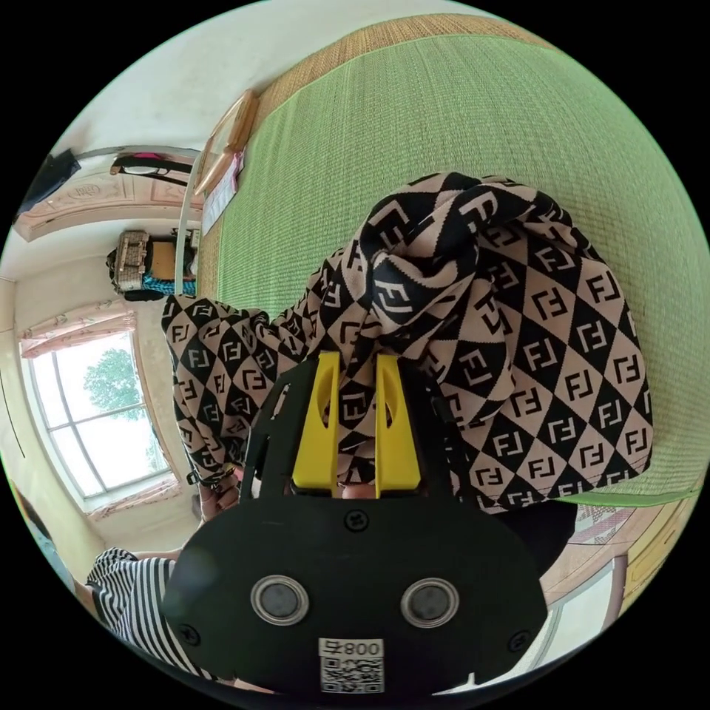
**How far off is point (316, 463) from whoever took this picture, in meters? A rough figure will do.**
0.07 meters

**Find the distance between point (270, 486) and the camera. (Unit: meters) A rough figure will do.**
0.06 meters

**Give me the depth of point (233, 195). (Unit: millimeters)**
379 millimeters

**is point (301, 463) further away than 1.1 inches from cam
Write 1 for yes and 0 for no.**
1

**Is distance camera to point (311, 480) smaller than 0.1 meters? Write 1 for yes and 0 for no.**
1

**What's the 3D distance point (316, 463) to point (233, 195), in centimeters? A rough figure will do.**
65 centimeters

